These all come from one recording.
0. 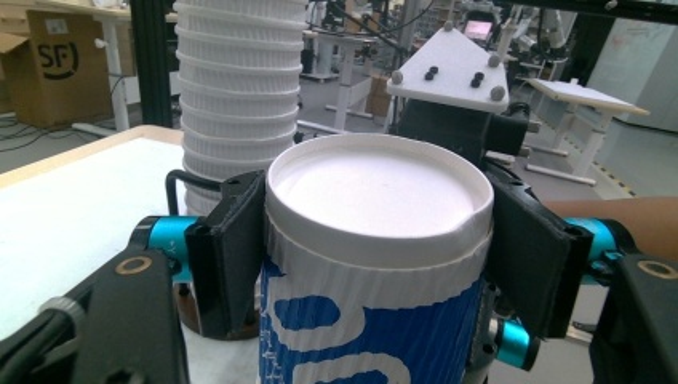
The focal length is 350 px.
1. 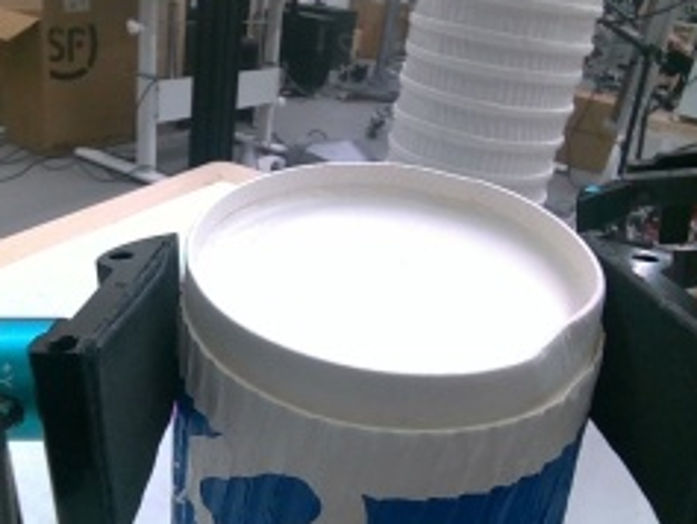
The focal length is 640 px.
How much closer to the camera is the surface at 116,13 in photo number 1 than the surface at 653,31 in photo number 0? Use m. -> 1.187 m
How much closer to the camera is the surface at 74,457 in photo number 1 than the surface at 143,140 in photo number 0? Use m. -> 0.520 m
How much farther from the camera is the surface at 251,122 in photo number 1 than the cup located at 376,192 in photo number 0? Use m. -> 3.017 m
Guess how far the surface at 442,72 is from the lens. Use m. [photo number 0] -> about 0.161 m
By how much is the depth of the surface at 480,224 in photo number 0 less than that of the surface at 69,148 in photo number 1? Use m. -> 2.413 m
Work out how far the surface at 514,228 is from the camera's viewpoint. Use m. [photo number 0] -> about 0.085 m
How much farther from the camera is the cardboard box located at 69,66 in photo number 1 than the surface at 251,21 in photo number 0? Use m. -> 2.191 m
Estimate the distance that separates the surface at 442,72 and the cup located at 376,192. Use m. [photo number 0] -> about 0.096 m
